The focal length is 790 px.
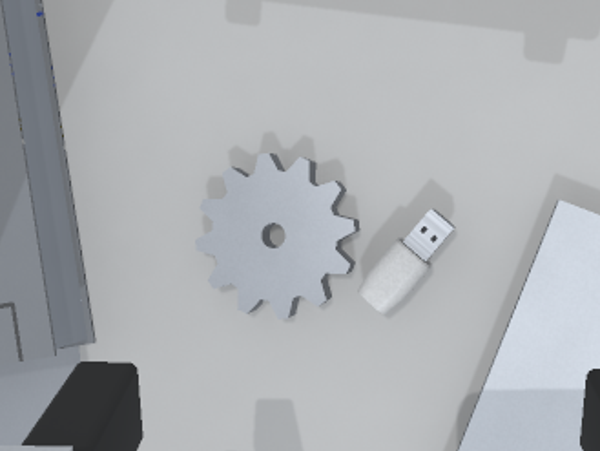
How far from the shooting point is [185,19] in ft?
0.771

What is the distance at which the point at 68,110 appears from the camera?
245 mm

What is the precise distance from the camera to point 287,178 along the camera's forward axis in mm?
220

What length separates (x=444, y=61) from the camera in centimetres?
21.6

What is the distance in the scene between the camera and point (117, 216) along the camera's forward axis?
9.52 inches

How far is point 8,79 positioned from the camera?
0.738 feet

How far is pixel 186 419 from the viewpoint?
23.7 cm

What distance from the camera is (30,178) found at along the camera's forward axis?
0.229m
